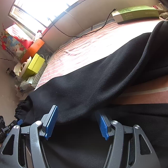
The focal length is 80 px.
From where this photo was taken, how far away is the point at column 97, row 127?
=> ~4.0 inches
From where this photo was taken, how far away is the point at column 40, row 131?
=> ~2.2 inches
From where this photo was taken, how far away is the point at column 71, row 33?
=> ~21.2 inches
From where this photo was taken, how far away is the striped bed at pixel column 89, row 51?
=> ~10.2 inches
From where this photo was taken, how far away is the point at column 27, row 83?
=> ~18.7 inches
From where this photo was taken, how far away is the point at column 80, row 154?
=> ~3.3 inches
